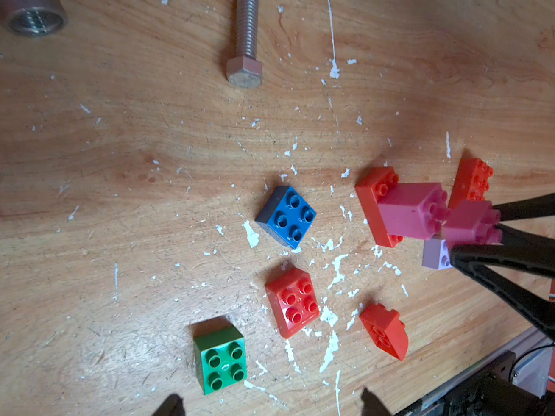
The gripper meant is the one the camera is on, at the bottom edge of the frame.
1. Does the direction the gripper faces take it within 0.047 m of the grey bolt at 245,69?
No.
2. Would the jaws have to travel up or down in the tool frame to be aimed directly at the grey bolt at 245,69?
Up.
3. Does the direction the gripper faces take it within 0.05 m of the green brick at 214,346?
No.
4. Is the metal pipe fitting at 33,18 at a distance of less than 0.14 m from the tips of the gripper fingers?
No.
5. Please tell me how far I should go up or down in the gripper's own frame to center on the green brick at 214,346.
Down 0.054 m.
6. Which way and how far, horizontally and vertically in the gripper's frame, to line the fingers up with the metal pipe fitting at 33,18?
Left 0.107 m; up 0.117 m.
